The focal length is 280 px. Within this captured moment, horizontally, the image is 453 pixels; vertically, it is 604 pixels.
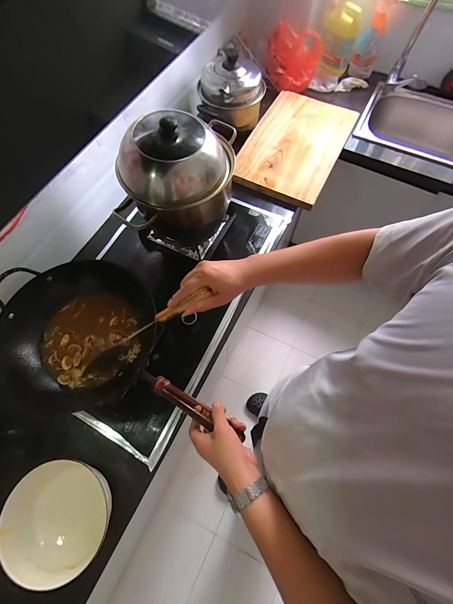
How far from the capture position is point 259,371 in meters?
1.502

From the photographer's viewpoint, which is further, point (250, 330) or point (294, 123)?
point (250, 330)

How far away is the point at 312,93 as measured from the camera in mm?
1191

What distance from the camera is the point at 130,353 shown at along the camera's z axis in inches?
25.63

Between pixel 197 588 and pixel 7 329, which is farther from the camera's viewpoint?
pixel 197 588

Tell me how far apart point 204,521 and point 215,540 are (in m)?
0.082

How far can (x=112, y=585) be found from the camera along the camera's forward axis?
1112 mm

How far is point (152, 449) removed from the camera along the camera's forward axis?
0.654 meters

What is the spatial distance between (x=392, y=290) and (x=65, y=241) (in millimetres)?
847

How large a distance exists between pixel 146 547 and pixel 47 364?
3.422ft

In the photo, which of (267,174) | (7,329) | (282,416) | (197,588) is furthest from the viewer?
(197,588)

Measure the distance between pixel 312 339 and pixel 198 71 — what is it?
130.4cm

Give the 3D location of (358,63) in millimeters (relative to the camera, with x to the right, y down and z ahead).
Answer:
(565, -1019, 1212)

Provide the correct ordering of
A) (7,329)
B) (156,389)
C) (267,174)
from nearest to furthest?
(156,389)
(7,329)
(267,174)

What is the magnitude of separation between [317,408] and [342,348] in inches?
52.57

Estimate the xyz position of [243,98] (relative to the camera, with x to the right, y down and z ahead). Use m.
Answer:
(0.059, -0.691, 0.963)

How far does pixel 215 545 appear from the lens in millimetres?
1213

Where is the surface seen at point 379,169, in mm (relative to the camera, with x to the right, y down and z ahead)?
(597, -515, 1103)

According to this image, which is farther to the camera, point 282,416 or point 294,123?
point 294,123

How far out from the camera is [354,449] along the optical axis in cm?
27.0

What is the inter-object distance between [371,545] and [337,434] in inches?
3.60

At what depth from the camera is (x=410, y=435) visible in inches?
8.70

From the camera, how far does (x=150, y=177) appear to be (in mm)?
619
